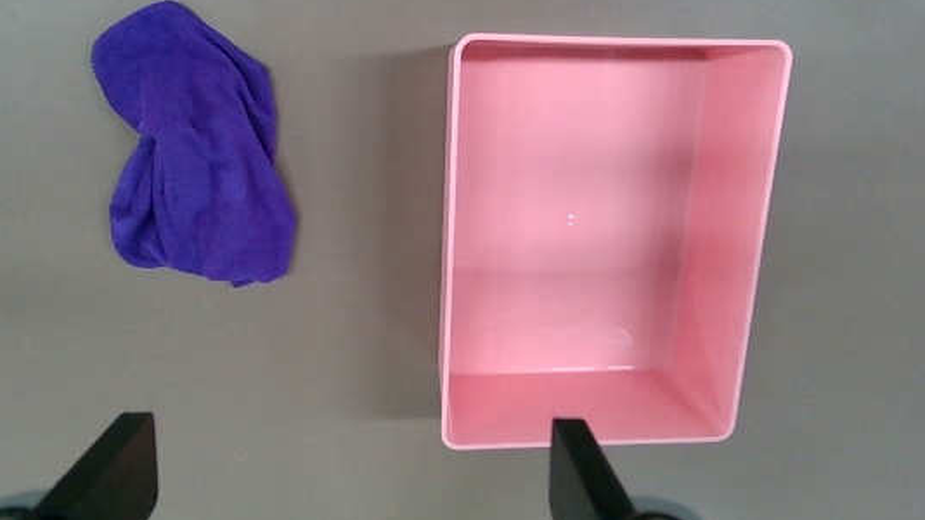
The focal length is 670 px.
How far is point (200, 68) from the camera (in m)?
0.529
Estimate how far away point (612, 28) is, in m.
0.552
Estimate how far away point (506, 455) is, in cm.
64.4
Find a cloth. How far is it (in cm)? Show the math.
Location: (201, 205)
Endpoints: (178, 4), (209, 277)
Size in pixels = sqrt((209 - 178)**2 + (277 - 4)**2) = 275 px
Real size ~ 22.1 cm
Distance from the camera = focal length * real size / size in pixels = 670 * 22.1 / 275 = 53.8 cm
